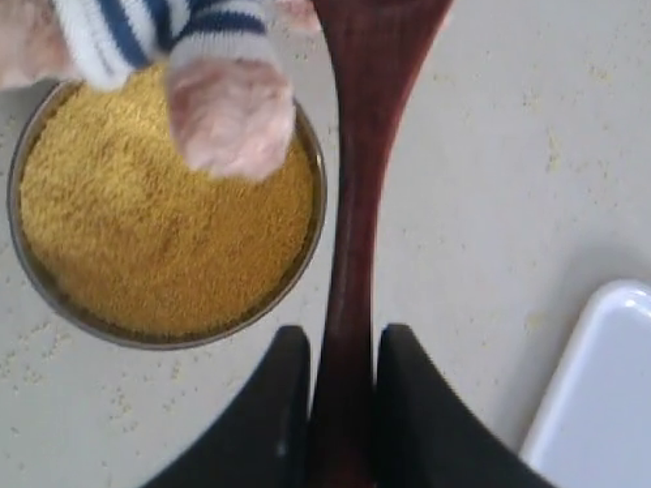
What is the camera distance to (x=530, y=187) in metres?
0.40

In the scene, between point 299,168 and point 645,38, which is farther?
point 645,38

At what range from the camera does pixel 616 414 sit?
1.285ft

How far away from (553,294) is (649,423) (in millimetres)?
96

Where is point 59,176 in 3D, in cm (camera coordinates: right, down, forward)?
(-12.1, -3.1, 29.7)

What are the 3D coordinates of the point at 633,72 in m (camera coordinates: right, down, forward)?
(0.202, -0.113, 0.412)

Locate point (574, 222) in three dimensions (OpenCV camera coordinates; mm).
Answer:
(156, -13, 398)

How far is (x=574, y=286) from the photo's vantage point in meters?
0.40

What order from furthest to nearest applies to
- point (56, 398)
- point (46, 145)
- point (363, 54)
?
point (56, 398), point (46, 145), point (363, 54)

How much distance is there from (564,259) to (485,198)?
0.06m

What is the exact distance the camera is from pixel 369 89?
0.349 feet

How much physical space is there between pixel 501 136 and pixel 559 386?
15.3cm

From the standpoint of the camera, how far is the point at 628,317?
39.7 centimetres

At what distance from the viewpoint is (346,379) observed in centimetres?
10.3

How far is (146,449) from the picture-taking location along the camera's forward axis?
34.9cm

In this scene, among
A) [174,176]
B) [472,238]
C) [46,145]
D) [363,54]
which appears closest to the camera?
[363,54]

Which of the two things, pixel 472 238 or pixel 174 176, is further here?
pixel 472 238

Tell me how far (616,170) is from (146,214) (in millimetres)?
289

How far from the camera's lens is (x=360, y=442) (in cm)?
10.2

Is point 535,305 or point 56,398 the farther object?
point 535,305

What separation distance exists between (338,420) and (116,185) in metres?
0.24

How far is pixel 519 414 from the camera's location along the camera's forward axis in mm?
384

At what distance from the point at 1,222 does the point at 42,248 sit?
65mm
